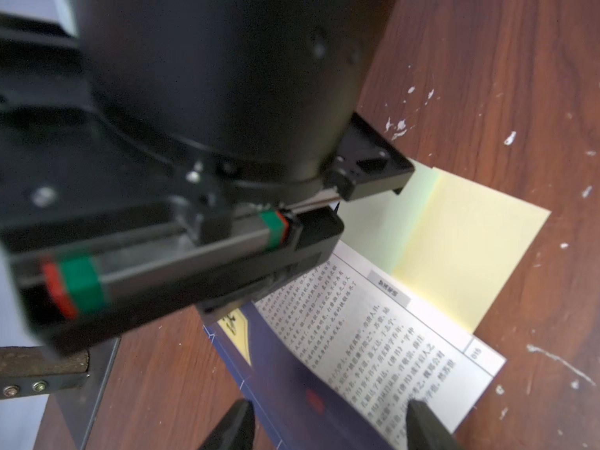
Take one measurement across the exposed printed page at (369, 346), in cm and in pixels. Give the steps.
Actual size ≈ 7.4 cm
Edge pixels: (336, 391), (411, 292)
Size in the image = sqrt((411 - 336)^2 + (391 - 292)^2) = 124 px
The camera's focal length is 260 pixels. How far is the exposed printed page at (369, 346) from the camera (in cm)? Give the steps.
Distance = focal length * actual size / size in the image = 260 * 7.4 / 124 = 15.5 cm
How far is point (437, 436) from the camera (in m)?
0.07
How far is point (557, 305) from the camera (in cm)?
12.1
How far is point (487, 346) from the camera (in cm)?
13.1
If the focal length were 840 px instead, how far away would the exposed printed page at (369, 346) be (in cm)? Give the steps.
Distance = focal length * actual size / size in the image = 840 * 7.4 / 124 = 50.1 cm
